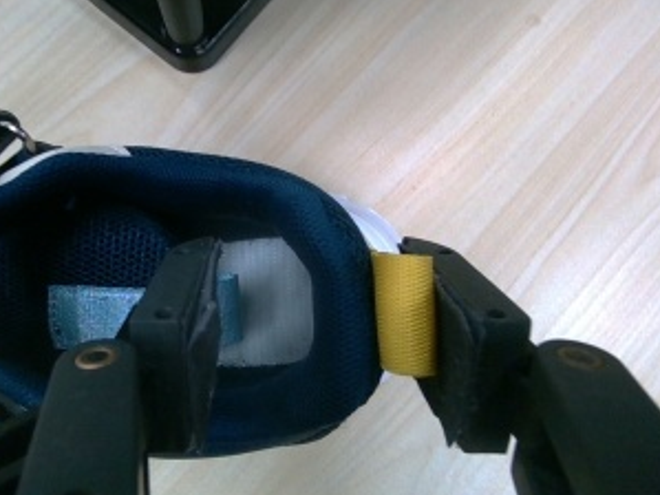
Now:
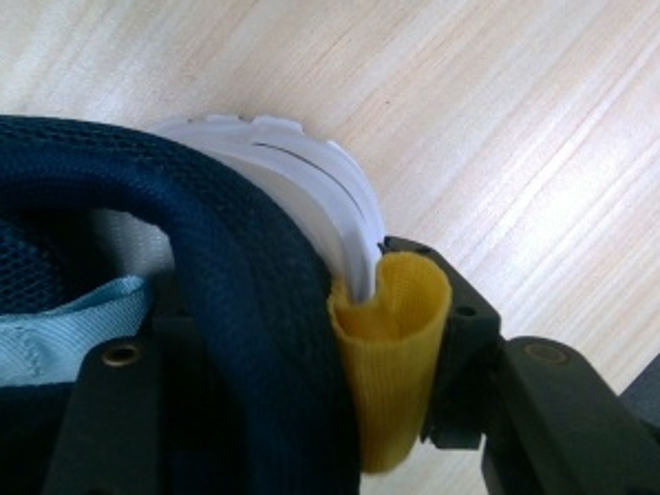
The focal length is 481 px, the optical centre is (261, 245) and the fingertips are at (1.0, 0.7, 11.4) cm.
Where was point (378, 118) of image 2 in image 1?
[406, 198]
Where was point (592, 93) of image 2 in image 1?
[580, 183]
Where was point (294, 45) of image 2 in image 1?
[341, 147]
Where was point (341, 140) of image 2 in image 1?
[378, 212]
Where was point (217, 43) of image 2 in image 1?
[286, 144]
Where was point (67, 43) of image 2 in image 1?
[183, 142]
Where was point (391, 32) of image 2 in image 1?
[413, 139]
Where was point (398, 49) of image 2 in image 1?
[419, 151]
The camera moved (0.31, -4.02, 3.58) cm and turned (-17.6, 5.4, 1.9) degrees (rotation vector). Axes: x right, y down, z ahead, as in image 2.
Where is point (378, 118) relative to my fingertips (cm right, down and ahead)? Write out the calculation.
In image 1: (406, 198)
Lens distortion: small
With the camera's turn undone = (406, 198) rotated by (17.6, -5.4, -1.9) degrees = (363, 38)
Disparity in y = 38 - 118 = -80 px
Pixels from centre = 38 - 245 = -207 px
Depth = (focal length · move down - pixels from centre · move ahead) / disparity = (481 · (-4.02) - (-207) · 3.58) / (-80) = (-1933.62 - (-741.06)) / (-80) = -1192.56 / (-80) = 14.9 cm
Right of the camera = (x - centre x) · depth / focal length = (378 - 261) · 14.9 / 481 = 3.6 cm
Down from the camera = (y - centre y) · depth / focal length = (118 - 245) · 14.9 / 481 = -3.9 cm
Offset = (right, down, depth) - fingertips = (3.6, -3.9, 14.9) - (1.0, 0.7, 11.4) = (2.6, -4.6, 3.5) cm
Would the fingertips close on that exact spot? no
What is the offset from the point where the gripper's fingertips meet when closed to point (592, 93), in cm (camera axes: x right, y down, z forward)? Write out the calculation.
In image 1: (580, 183)
Lens distortion: small
With the camera's turn undone = (580, 183) rotated by (17.6, -5.4, -1.9) degrees = (539, 19)
Disparity in y = 19 - 93 = -74 px
Pixels from centre = 19 - 245 = -226 px
Depth = (focal length · move down - pixels from centre · move ahead) / disparity = (481 · (-4.02) - (-226) · 3.58) / (-74) = (-1933.62 - (-809.08)) / (-74) = -1124.54 / (-74) = 15.2 cm
Right of the camera = (x - centre x) · depth / focal length = (592 - 261) · 15.2 / 481 = 10.5 cm
Down from the camera = (y - centre y) · depth / focal length = (93 - 245) · 15.2 / 481 = -4.8 cm
Offset = (right, down, depth) - fingertips = (10.5, -4.8, 15.2) - (1.0, 0.7, 11.4) = (9.5, -5.5, 3.8) cm
Would the fingertips close on that exact spot? no
